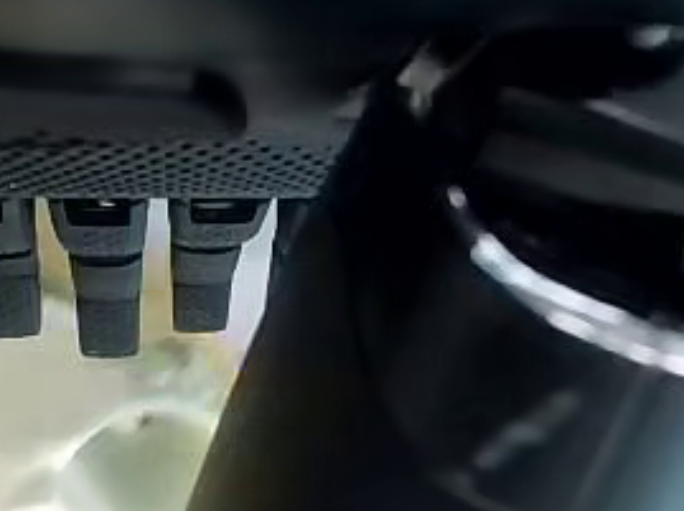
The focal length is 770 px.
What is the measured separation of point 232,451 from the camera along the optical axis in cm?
7.0

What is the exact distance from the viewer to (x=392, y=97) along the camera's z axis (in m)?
0.061

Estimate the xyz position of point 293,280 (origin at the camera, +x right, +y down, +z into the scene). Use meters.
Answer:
(-0.004, 0.002, 0.066)

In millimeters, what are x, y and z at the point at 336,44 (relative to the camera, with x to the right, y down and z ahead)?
(-1, -16, 62)

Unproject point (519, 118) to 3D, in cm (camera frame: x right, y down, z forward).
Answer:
(1.2, -0.9, 5.7)

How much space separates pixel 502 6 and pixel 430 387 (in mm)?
28

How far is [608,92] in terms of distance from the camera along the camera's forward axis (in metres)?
0.059

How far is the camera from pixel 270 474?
66 millimetres

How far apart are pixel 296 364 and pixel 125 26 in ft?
0.099

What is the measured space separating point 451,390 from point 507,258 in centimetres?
1.0

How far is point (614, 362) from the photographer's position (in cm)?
5.3

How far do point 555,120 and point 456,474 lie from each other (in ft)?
0.084

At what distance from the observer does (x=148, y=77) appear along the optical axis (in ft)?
0.205

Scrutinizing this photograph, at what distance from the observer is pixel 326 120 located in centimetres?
7.2

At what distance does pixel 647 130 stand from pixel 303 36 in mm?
25

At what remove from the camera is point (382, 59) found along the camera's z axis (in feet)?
0.209

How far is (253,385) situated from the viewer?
0.227 ft

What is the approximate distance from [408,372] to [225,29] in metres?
0.029
